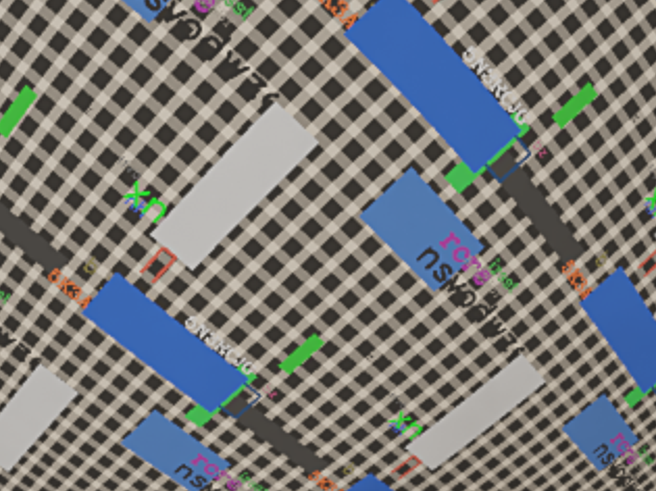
The camera is separated from the spot at column 444, row 323 by 27.1cm.
The distance from the camera to the spot at column 502, row 323 comes out to 27.3cm.
The camera is separated from the spot at column 248, row 467 by 29.1cm.
The estimated depth of the spot at column 484, row 19 from the camera is 22.6cm.
As the crow flies, the spot at column 103, row 207 to the spot at column 98, row 23 is 7.4cm.
From the spot at column 248, row 467 to the spot at column 161, row 109 it is 17.7cm.
The spot at column 103, row 207 appears at a camera distance of 24.0cm.
